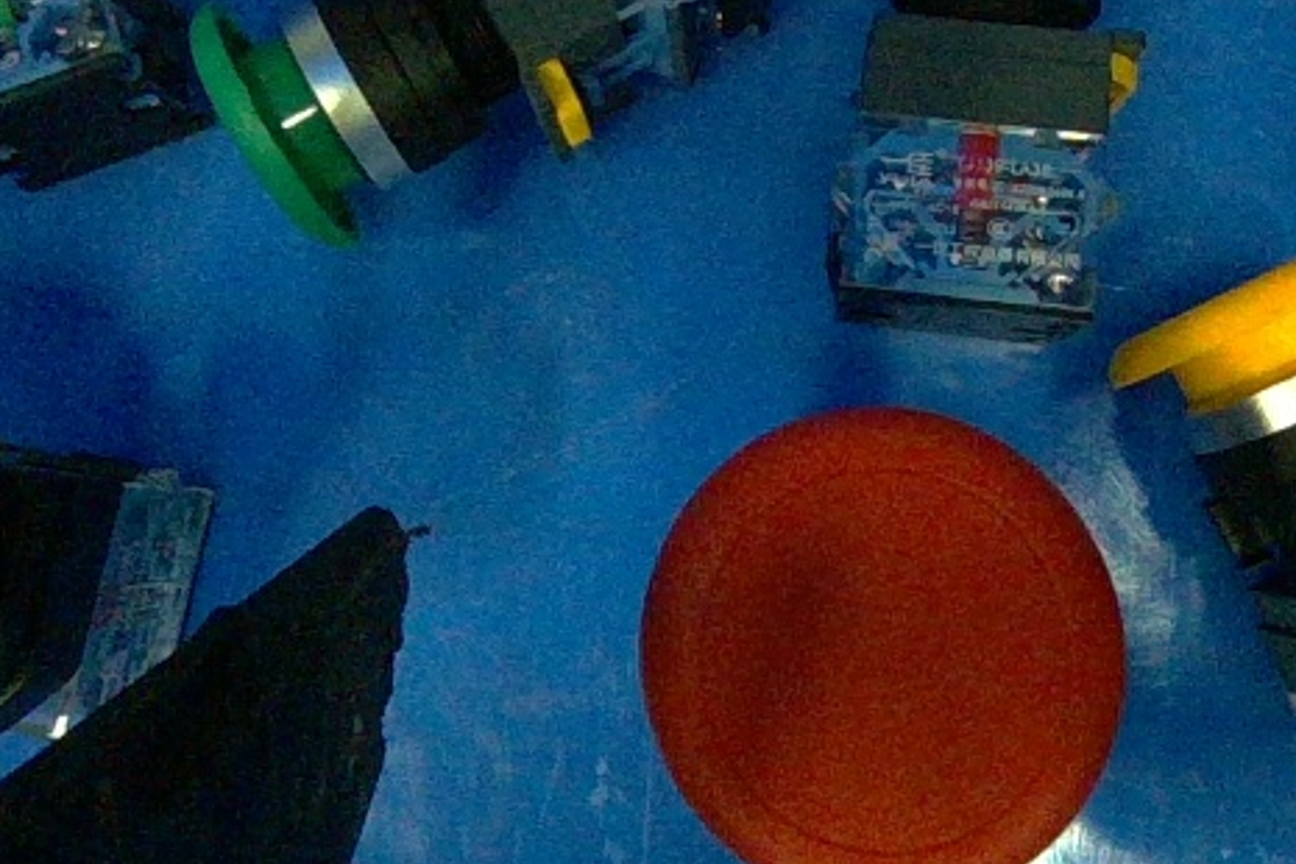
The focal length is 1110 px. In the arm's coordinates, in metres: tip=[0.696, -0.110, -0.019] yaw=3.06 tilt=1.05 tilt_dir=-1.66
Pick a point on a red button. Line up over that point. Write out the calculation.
Red button: at (890, 667)
Where the gripper would land: (845, 534)
Error right in the picture ≈ 0.002 m
Error up in the picture ≈ -0.013 m
Picture right, in the arm's axes = (cos(yaw), sin(yaw)) = (cos(3.06), sin(3.06)) = (-0.997, 0.082)
Picture up, in the arm's axes = (-sin(yaw), cos(yaw)) = (-0.082, -0.997)
Move = error right * picture right + error up * picture up = 0.002 * (-0.997, 0.082) + (-0.013) * (-0.082, -0.997) = (-0.001, 0.013) m
Goal = tip + move = (0.696, -0.110) + (-0.001, 0.013) = (0.695, -0.097) m
Length of the move = sqrt((-0.001)^2 + 0.013^2) = 0.013 m
Lined up before the move (within 0.02 m)? 0.013 < 0.02, so yes
